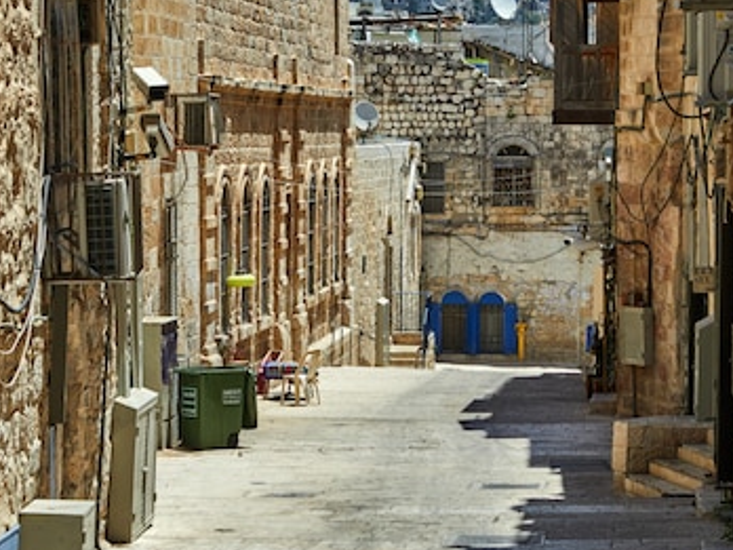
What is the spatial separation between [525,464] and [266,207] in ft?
33.5

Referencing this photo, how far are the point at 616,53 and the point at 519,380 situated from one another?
6.73 meters

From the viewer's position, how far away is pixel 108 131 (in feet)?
49.6

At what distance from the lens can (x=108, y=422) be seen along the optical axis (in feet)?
47.6

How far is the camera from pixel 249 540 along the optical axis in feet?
49.0

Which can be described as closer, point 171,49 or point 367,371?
point 171,49

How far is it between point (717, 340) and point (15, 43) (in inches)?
309

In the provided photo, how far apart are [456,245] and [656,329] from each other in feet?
89.4

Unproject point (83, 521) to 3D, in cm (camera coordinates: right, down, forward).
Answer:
(-155, 135, 1097)

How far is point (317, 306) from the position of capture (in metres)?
32.7

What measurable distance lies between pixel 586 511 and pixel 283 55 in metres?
14.6

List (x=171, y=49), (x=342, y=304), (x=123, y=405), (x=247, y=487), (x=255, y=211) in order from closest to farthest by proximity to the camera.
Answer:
(x=123, y=405) < (x=247, y=487) < (x=171, y=49) < (x=255, y=211) < (x=342, y=304)

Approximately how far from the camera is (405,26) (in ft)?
182

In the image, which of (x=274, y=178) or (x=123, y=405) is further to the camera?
(x=274, y=178)

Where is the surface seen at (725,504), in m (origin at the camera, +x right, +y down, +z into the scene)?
(2.72, 1.74, 15.20)

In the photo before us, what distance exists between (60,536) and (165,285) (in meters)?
11.0

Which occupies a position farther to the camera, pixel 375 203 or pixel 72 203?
pixel 375 203

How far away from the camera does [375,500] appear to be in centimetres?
1679

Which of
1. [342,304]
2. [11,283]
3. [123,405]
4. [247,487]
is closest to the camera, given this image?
[11,283]

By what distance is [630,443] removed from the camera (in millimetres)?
17453

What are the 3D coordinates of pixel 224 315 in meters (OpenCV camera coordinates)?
(-1.82, 0.51, 25.57)

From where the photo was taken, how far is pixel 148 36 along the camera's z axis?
21.1m

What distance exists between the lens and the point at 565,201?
161 feet
